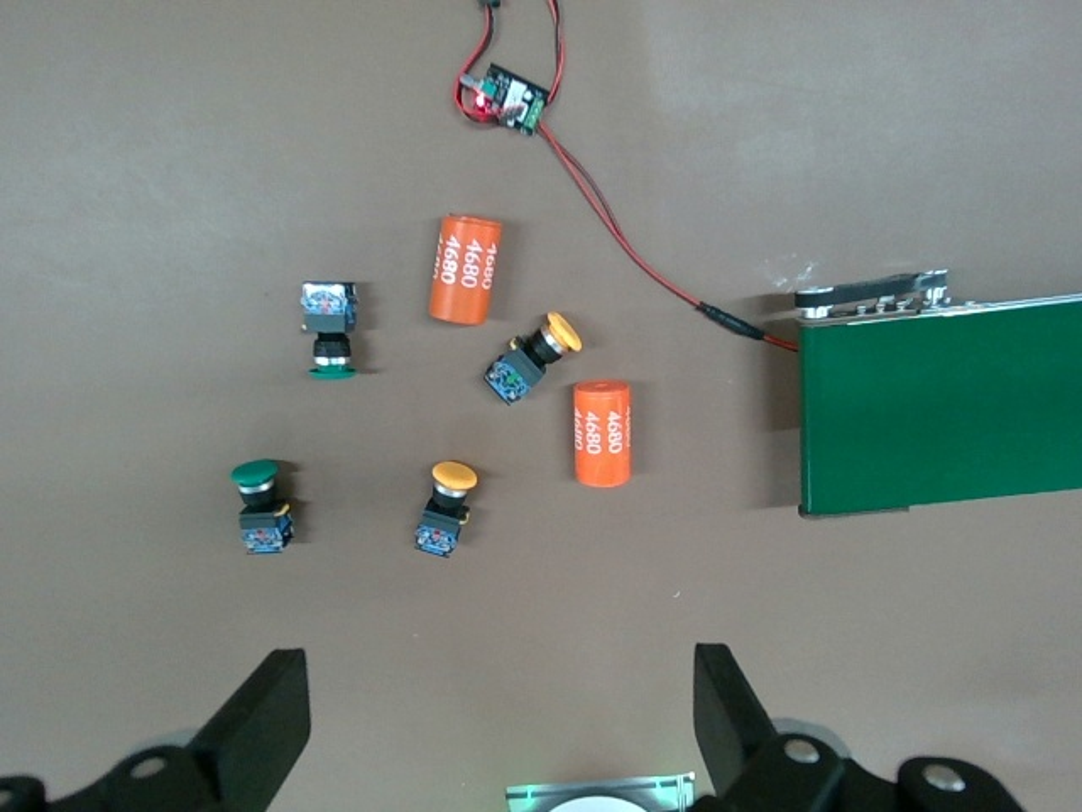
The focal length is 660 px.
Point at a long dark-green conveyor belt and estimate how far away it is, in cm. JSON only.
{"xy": [937, 406], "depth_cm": 48.3}
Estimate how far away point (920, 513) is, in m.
0.58
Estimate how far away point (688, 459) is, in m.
0.57
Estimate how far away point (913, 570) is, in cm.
59.9
